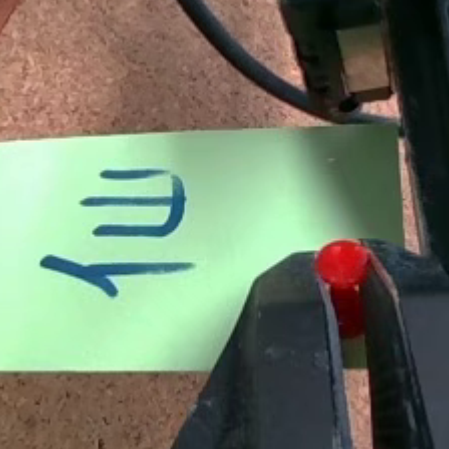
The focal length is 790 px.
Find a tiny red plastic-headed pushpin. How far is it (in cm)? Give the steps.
Pixel: (339, 265)
Opposite edges: (342, 241), (342, 337)
Size in the image = 337 − 241 = 96 px
Real size ≈ 1.1 cm
Distance = focal length × real size / size in the image = 790 × 1.1 / 96 = 9.1 cm
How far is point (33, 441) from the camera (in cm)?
15.1
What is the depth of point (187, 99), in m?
0.217
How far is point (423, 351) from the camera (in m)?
0.072
